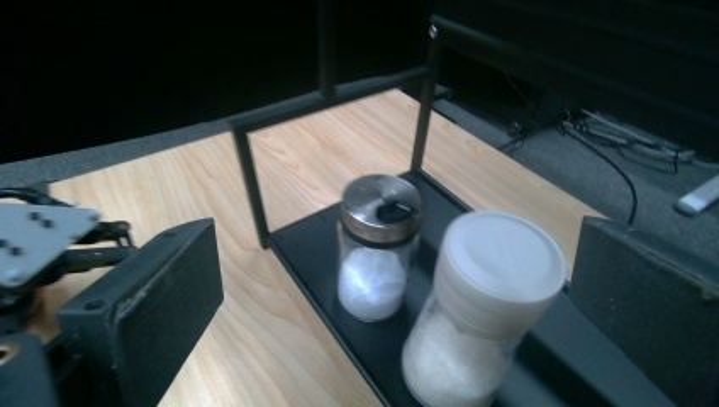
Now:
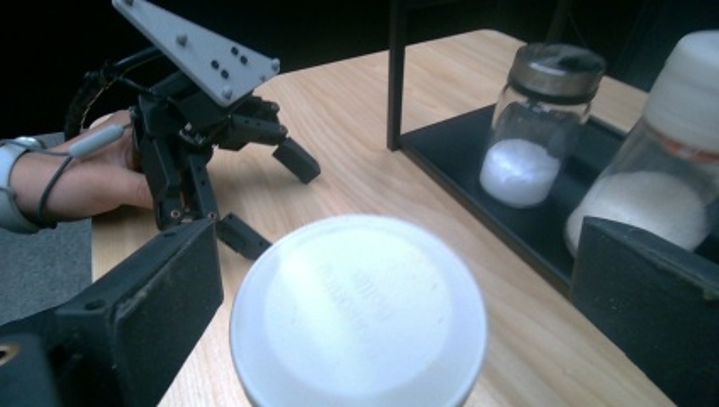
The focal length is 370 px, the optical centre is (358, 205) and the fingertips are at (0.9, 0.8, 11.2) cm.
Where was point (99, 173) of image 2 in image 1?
out of view
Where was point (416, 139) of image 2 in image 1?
[283, 239]
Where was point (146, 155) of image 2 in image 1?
out of view
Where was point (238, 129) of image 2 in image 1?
[75, 267]
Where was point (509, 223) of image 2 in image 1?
[356, 347]
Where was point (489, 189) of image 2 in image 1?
[343, 303]
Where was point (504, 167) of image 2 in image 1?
[355, 283]
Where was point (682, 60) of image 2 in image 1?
[448, 263]
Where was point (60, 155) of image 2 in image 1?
out of view
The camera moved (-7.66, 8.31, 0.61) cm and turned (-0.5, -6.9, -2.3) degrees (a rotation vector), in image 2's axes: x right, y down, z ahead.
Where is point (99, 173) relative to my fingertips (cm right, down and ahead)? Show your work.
Same point in image 1: out of view, so can't triangulate
Depth by eye ≈ 23.0 cm
Right of the camera ≈ -16.3 cm
Down from the camera ≈ -2.0 cm
From the fingertips = (right, down, depth) - fingertips = (-16.3, -2.0, 23.0) - (0.9, 0.8, 11.2) = (-17.2, -2.8, 11.8) cm
Between the fingers? no
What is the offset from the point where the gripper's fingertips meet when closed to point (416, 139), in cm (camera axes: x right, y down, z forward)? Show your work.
Same point in image 1: (283, 239)
Lens distortion: small
Corrected for the turn = (283, 239) rotated by (0.5, 6.9, 2.3) degrees = (327, 233)
Shift in y = 233 - 139 = 94 px
Pixels from centre = 233 - 205 = 28 px
Depth = (focal length × move down - pixels from centre × move ahead) / shift = (370 × 8.31 - 28 × 0.61) / 94 = (3074.7 - 17.08) / 94 = 3057.62 / 94 = 32.5 cm
Right of the camera = (x - centre x) × depth / focal length = (416 - 358) × 32.5 / 370 = 5.1 cm
Down from the camera = (y - centre y) × depth / focal length = (139 - 205) × 32.5 / 370 = -5.8 cm
From the fingertips = (right, down, depth) - fingertips = (5.1, -5.8, 32.5) - (0.9, 0.8, 11.2) = (4.2, -6.6, 21.3) cm
Between the fingers? no
